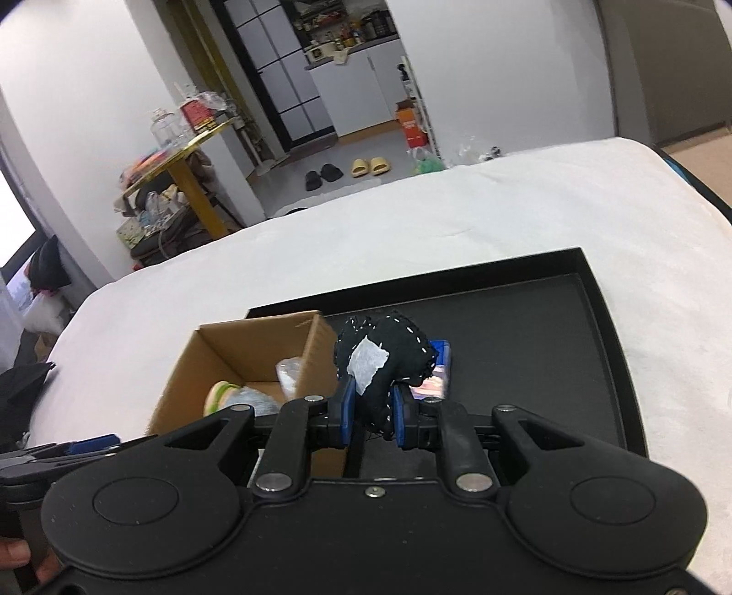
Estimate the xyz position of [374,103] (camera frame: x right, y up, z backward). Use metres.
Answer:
(0.002, 1.564, -2.349)

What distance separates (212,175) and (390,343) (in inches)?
67.55

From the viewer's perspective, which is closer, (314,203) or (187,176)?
(187,176)

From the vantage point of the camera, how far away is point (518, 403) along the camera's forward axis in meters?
0.25

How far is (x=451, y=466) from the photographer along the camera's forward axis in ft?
0.20

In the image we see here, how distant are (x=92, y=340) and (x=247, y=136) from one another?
8.885ft

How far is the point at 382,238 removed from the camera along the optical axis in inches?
20.37

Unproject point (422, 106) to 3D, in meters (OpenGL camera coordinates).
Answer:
(0.228, 0.924, -1.404)

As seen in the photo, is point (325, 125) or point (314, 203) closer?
point (314, 203)

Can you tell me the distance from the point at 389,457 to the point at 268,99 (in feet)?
11.26

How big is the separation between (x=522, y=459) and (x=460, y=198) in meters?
0.52

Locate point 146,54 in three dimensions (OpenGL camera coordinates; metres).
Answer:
(-1.155, 1.258, -1.070)

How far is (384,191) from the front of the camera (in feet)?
2.11

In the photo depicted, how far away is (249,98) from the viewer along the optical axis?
2697 mm

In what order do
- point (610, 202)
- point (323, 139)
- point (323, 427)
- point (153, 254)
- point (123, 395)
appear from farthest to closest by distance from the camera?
point (323, 139), point (153, 254), point (123, 395), point (610, 202), point (323, 427)

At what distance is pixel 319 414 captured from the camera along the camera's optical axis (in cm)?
9.8

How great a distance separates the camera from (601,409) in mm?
219

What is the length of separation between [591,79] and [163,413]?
1.81 m

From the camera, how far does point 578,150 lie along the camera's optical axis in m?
0.51

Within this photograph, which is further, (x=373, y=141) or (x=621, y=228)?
(x=373, y=141)

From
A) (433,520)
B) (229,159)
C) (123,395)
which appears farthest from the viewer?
(229,159)

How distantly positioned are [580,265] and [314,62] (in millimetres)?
2649

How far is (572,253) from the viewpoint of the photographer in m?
0.30
